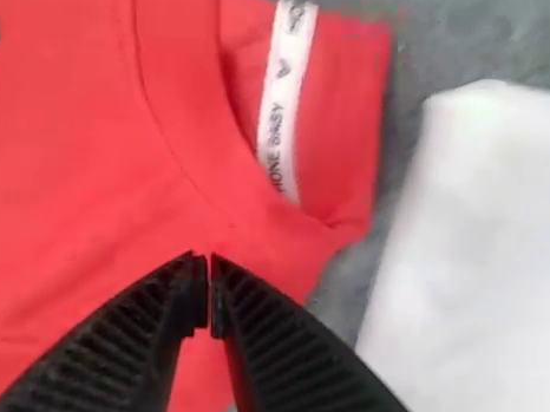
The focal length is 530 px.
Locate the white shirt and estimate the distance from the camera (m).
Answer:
(506, 276), 0.168 m

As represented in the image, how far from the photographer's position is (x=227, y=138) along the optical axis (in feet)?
0.50

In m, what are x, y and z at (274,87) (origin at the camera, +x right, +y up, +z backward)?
(0.000, 0.033, -0.149)

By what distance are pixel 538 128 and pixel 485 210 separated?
26 millimetres

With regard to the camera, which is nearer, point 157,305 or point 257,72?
point 157,305

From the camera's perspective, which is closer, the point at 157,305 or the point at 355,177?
the point at 157,305

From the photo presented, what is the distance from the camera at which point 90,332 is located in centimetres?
9.9

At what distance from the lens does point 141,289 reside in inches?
4.55

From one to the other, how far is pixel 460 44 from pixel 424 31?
1.1 cm

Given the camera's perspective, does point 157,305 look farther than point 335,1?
No

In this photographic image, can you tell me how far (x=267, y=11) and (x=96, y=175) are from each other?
6.9 cm

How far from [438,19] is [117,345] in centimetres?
12.0

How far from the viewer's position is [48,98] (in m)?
0.15

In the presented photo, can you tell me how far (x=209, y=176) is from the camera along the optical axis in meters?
0.16

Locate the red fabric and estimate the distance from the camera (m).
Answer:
[47,157], 0.156 m

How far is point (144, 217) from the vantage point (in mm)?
161

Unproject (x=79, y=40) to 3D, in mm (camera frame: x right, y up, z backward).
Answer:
(-55, 47, -149)

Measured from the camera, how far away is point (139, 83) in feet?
0.49

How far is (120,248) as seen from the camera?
164 millimetres
